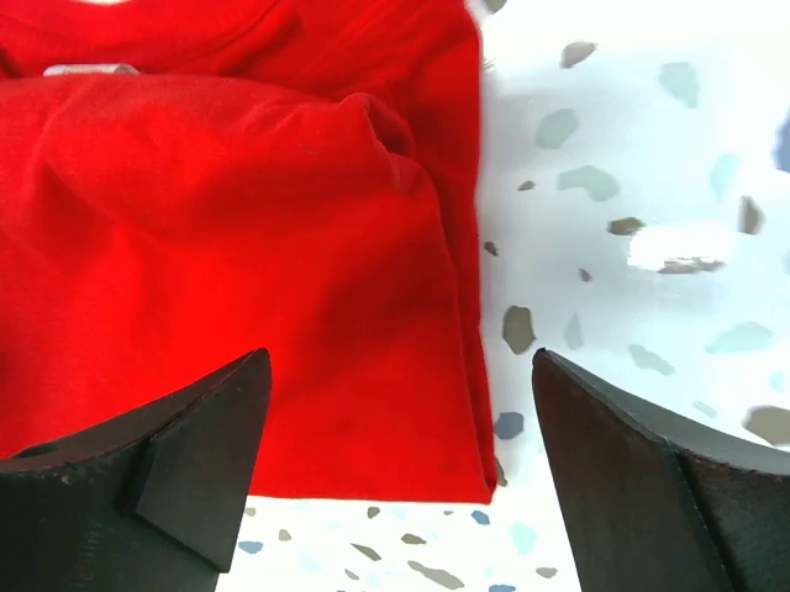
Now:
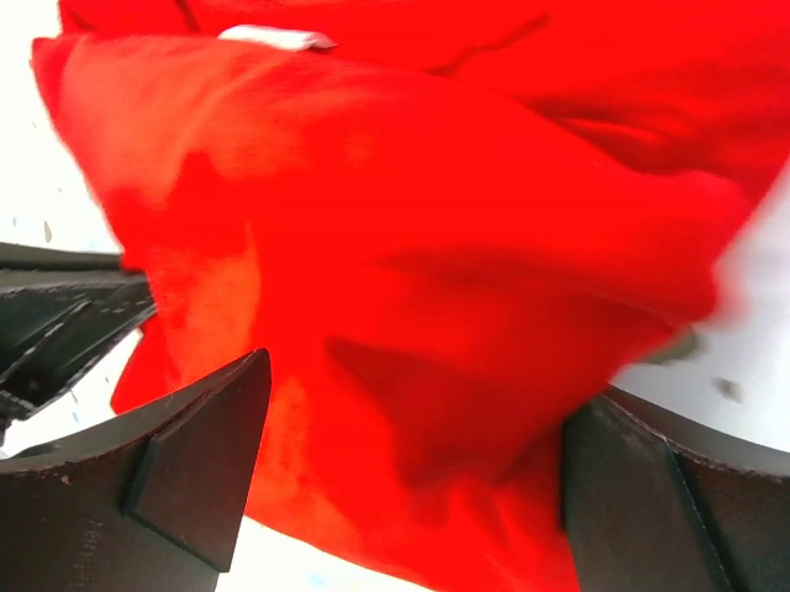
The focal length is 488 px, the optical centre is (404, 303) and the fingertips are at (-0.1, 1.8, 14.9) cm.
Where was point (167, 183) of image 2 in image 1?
[27, 197]
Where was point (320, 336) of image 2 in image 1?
[207, 295]
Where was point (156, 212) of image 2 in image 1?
[21, 227]
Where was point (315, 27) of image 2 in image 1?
[120, 60]
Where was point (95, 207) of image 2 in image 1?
out of view
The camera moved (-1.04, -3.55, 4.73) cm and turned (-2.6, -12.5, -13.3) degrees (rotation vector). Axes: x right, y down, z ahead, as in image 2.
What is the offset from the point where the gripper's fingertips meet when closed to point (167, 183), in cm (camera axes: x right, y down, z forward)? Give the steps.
Same point in image 1: (27, 197)
Lens distortion: small
Corrected for the turn = (27, 197) rotated by (2.6, 12.5, 13.3) degrees = (201, 124)
Disparity in y = 124 - 183 = -59 px
Pixels from centre = 124 - 303 = -179 px
Depth = (focal length * move down - pixels from centre * move ahead) / disparity = (488 * (-3.55) - (-179) * 4.73) / (-59) = (-1732.4 - (-846.67)) / (-59) = -885.73 / (-59) = 15.0 cm
Right of the camera ≈ -7.4 cm
Down from the camera ≈ -3.8 cm
From the fingertips = (right, down, depth) - fingertips = (-7.4, -3.8, 15.0) - (-0.1, 1.8, 14.9) = (-7.3, -5.6, 0.1) cm
Would the fingertips close on that exact spot? no
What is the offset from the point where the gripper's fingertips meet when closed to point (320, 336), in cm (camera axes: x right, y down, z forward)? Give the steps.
Same point in image 1: (207, 295)
Lens distortion: small
Corrected for the turn = (207, 295) rotated by (2.6, 12.5, 13.3) degrees = (330, 243)
Disparity in y = 243 - 336 = -93 px
Pixels from centre = 243 - 303 = -60 px
Depth = (focal length * move down - pixels from centre * move ahead) / disparity = (488 * (-3.55) - (-60) * 4.73) / (-93) = (-1732.4 - (-283.8)) / (-93) = -1448.6 / (-93) = 15.6 cm
Right of the camera = (x - centre x) * depth / focal length = (320 - 404) * 15.6 / 488 = -2.7 cm
Down from the camera = (y - centre y) * depth / focal length = (336 - 303) * 15.6 / 488 = 1.1 cm
From the fingertips = (right, down, depth) - fingertips = (-2.7, 1.1, 15.6) - (-0.1, 1.8, 14.9) = (-2.6, -0.7, 0.7) cm
Would the fingertips close on that exact spot? maybe
